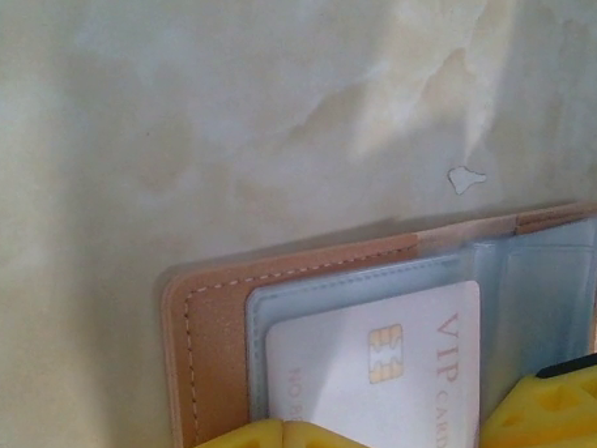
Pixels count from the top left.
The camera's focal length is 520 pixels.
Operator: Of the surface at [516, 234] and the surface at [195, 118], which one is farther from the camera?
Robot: the surface at [516, 234]
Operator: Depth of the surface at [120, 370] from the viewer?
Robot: 0.077 m
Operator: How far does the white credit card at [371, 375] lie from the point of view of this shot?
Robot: 0.102 m
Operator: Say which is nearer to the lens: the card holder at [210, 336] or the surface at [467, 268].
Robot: the card holder at [210, 336]
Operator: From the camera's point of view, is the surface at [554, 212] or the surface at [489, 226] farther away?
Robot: the surface at [554, 212]
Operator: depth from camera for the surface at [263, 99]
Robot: 0.091 m
